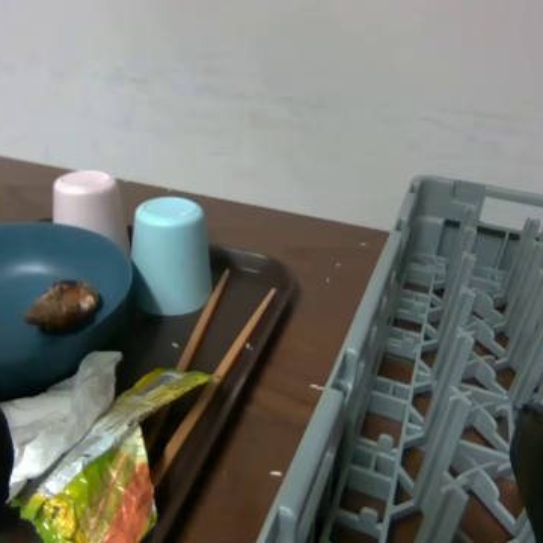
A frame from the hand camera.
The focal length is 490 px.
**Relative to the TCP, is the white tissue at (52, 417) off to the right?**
no

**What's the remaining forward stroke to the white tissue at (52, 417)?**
13.6 cm

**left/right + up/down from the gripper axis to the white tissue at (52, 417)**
11.7 cm to the left and 11.3 cm down

